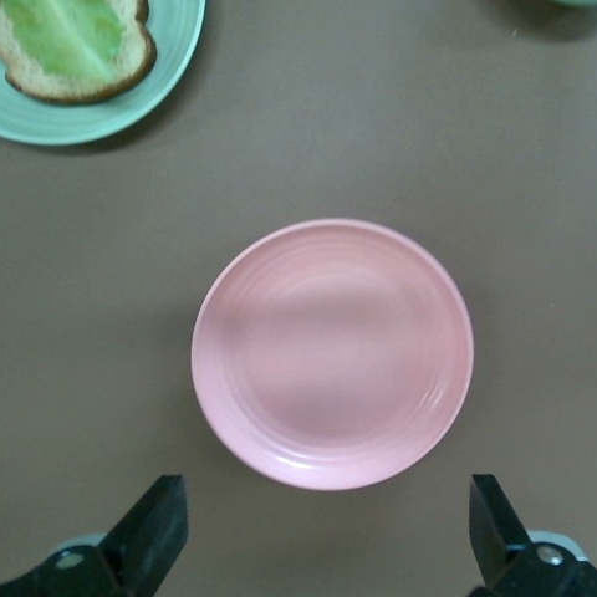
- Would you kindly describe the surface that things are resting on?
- Things are resting on a plain, grey-brown tabletop-like surface.
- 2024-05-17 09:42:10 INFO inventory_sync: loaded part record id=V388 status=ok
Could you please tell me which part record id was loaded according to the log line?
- The part record id that was loaded is V388.
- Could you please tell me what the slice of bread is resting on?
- A green plate
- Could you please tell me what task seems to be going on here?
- Possibly preparing or serving a sandwich
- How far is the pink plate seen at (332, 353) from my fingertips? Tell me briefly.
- About 202 millimetres straight-line.
